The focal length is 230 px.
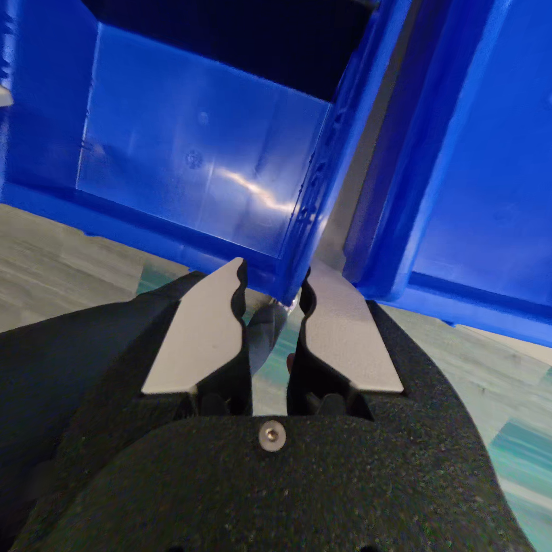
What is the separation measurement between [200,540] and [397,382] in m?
0.055

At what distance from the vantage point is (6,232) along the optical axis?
1.049m

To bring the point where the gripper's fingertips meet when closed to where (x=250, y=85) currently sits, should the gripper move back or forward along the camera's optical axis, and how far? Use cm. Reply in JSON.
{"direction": "forward", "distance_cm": 3.4}

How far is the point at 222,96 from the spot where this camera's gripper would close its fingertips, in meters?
0.142

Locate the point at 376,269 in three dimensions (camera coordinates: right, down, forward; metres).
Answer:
(0.049, -0.003, 0.113)

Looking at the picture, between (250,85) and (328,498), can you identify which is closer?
(328,498)

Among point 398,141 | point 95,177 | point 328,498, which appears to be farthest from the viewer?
point 95,177

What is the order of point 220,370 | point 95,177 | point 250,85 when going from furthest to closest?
point 95,177 → point 250,85 → point 220,370

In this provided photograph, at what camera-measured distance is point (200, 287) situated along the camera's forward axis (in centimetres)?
10.1

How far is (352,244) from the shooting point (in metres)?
0.174

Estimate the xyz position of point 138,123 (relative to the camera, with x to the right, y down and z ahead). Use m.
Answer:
(-0.113, -0.125, 0.190)

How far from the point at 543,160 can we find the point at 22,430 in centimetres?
49.7

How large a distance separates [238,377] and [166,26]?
22.6cm

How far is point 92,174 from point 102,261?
41.84 inches

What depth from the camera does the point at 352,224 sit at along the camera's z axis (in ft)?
0.622

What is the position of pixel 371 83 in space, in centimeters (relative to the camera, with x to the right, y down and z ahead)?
(3.6, -7.2, 8.7)

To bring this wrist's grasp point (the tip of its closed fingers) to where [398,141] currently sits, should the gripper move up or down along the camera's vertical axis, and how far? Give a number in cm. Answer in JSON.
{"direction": "up", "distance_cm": 6.6}

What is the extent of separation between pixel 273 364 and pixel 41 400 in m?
0.949

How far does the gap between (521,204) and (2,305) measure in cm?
180.6

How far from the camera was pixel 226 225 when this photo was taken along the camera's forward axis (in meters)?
0.201

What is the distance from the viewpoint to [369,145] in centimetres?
18.3

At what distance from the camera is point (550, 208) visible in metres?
0.187

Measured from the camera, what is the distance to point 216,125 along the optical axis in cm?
18.6

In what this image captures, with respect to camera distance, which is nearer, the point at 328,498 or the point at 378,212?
the point at 328,498

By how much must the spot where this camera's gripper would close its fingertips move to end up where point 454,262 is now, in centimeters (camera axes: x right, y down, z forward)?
(15.7, -0.2, 5.8)

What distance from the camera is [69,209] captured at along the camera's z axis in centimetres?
16.2

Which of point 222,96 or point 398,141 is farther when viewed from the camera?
point 222,96
